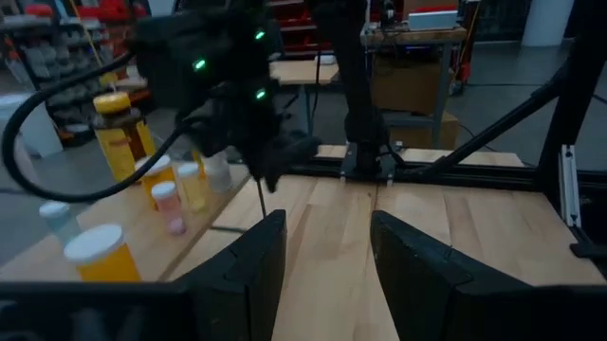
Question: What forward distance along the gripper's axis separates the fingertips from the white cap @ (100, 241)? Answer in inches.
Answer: 5.2

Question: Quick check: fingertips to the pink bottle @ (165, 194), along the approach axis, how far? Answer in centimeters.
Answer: 22.1

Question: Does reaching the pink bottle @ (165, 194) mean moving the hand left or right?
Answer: left

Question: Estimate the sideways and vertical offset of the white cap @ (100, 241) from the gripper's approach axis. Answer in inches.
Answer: left 7.5, down 3.6

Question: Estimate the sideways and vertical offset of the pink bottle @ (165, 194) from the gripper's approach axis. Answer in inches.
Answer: left 6.7, down 3.4

